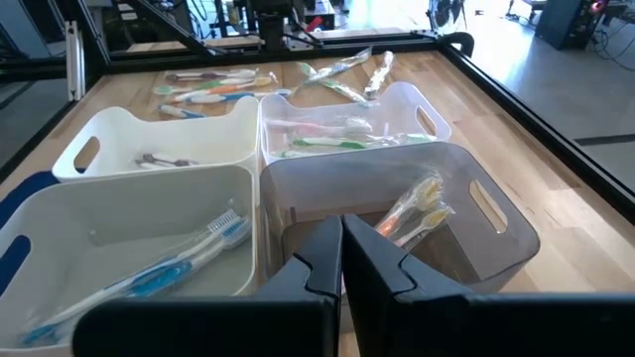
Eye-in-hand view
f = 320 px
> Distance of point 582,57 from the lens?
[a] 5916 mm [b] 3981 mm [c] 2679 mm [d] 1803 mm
c
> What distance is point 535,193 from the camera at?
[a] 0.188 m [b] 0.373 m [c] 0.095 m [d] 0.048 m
b
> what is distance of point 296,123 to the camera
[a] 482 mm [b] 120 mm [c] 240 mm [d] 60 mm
a
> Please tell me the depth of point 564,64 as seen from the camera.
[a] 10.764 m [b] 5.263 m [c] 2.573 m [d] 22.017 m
c
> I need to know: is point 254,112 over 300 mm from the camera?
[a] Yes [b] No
a
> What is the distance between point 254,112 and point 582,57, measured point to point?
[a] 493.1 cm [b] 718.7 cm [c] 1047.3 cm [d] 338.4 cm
d
